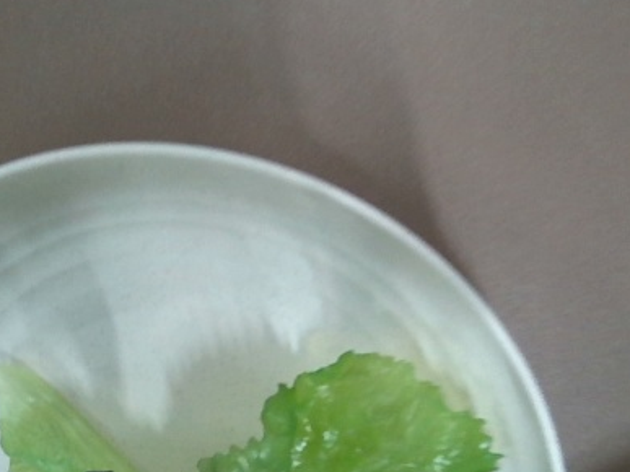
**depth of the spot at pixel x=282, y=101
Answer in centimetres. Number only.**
18.3

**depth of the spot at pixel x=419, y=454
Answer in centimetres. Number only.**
16.8

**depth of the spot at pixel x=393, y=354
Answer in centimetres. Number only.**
18.3

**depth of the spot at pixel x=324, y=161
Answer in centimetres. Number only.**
18.5

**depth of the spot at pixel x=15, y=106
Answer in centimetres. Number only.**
18.5

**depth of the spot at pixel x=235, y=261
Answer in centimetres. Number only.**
18.3

